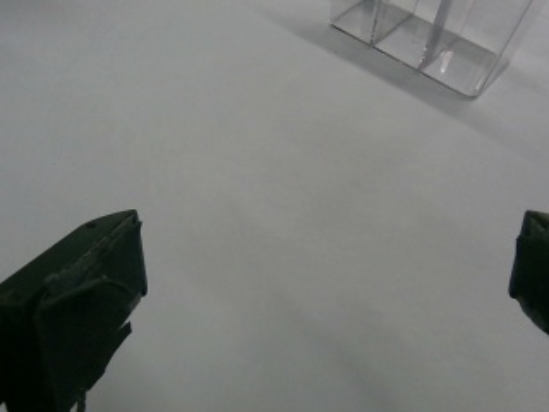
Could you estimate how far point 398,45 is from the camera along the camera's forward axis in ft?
0.853

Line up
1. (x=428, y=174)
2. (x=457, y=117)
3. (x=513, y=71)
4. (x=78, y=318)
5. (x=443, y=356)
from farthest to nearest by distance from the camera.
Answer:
(x=513, y=71) > (x=457, y=117) > (x=428, y=174) > (x=443, y=356) > (x=78, y=318)

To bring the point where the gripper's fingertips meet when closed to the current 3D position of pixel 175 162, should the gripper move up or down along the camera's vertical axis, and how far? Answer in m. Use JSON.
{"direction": "up", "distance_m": 0.033}

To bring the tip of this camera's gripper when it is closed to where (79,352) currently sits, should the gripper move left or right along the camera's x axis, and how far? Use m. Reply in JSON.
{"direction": "left", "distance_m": 0.048}

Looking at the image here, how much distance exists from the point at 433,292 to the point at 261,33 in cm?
22.5

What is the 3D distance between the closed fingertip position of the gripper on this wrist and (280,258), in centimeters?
8.3

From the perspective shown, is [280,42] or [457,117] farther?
[280,42]

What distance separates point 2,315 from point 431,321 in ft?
0.547

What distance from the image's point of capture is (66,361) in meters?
0.063

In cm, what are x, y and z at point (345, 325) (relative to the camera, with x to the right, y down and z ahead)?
(3.3, 5.6, 17.3)

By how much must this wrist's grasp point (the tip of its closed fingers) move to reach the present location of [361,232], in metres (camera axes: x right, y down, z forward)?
(0.032, 0.008, 0.085)

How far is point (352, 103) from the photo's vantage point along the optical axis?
0.246 meters

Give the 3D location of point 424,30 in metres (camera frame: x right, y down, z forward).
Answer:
(0.099, -0.116, 0.240)

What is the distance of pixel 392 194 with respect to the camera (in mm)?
209

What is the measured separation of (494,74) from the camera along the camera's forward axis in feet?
0.808

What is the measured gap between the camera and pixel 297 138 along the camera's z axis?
0.232 metres

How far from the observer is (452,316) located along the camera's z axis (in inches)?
6.80

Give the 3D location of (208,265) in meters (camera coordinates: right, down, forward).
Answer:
(-0.033, 0.030, 0.191)

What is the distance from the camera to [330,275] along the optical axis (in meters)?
0.186

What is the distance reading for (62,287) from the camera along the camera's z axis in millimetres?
63

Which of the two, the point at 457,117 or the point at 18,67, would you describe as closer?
the point at 457,117

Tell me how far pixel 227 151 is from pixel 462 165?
141 mm

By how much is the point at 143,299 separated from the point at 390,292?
0.120m

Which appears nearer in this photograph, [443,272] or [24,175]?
[443,272]

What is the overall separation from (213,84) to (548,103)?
22.7cm

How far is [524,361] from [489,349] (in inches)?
0.59

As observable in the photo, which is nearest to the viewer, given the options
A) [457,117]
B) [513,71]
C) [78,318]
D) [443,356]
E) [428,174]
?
[78,318]
